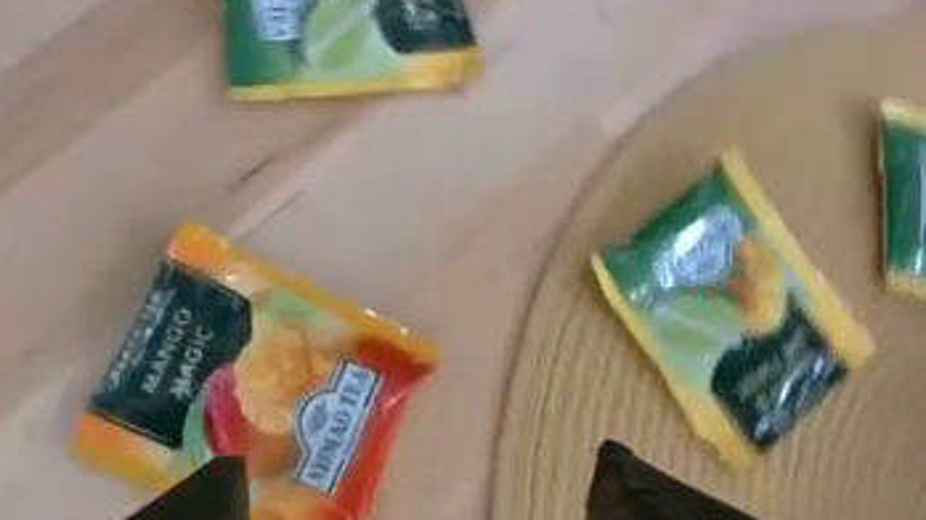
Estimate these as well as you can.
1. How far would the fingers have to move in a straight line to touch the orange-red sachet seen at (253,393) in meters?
0.115 meters
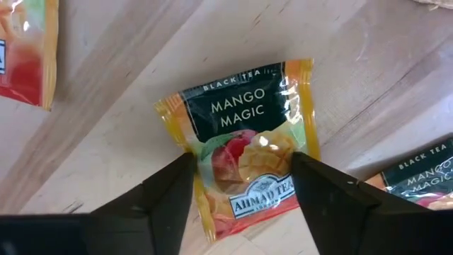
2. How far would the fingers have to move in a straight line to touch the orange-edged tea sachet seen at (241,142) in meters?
0.020 meters
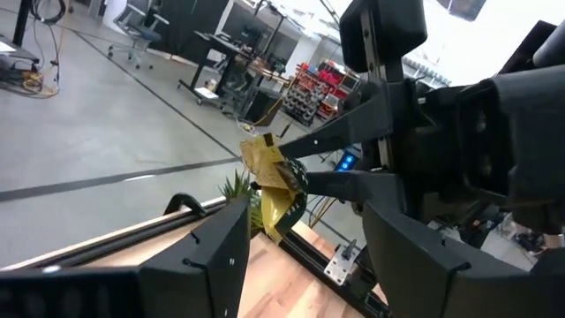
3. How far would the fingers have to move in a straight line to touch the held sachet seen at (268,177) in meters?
0.033 meters
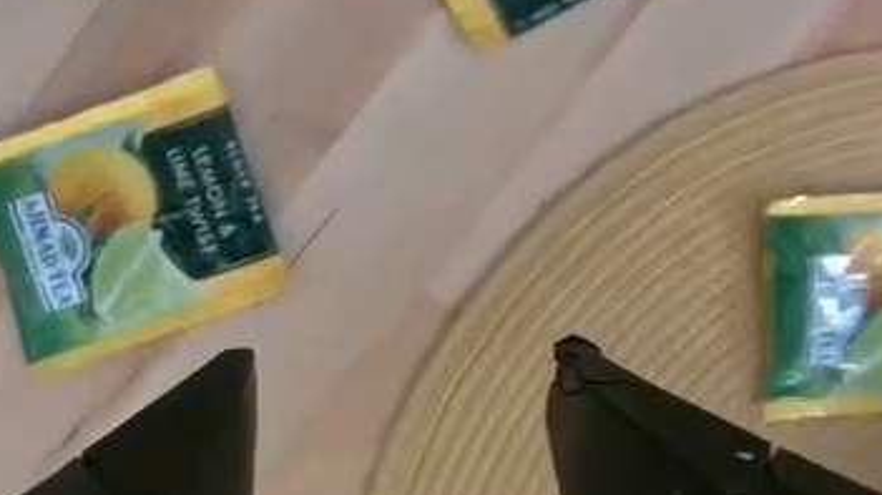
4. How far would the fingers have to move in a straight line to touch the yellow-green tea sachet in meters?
0.137 meters
